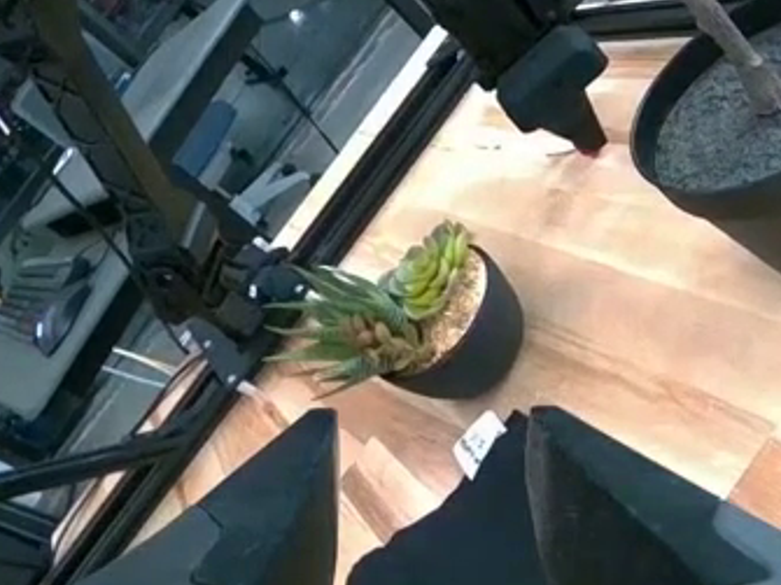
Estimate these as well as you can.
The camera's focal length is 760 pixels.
With respect to the gripper tips, the lateral displacement of the black cloth at pixel column 486, row 565 is 4.6 centimetres to the right.
The straight-line distance between the gripper tips and the small succulent at pixel column 413, row 306 is 35.3 centimetres.
Looking down the gripper's axis, the fingertips are behind the black cloth at pixel column 486, row 565 by 21.3 centimetres.
In the gripper's frame, the black cloth at pixel column 486, row 565 sits relative to its pointing line, up or down, at 19.7 centimetres down.
